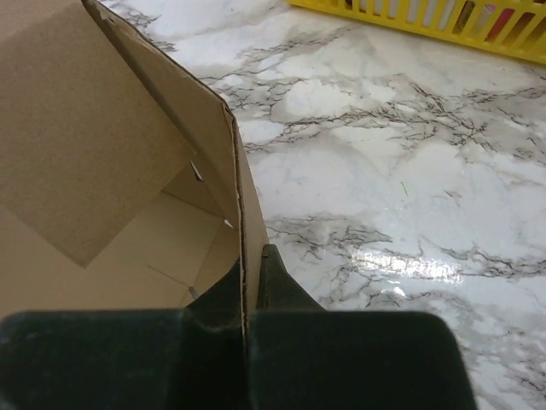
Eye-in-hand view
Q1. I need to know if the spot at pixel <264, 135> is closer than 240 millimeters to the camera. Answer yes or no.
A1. no

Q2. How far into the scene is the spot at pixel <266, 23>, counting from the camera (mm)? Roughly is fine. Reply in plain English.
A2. Depth: 367 millimeters.

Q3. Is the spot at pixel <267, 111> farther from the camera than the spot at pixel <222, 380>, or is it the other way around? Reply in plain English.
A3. I'd go with the spot at pixel <267, 111>.

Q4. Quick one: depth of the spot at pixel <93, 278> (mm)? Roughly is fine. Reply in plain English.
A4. The spot at pixel <93, 278> sits about 298 millimeters away.

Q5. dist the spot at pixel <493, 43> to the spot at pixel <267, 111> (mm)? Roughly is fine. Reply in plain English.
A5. Close to 213 millimeters.

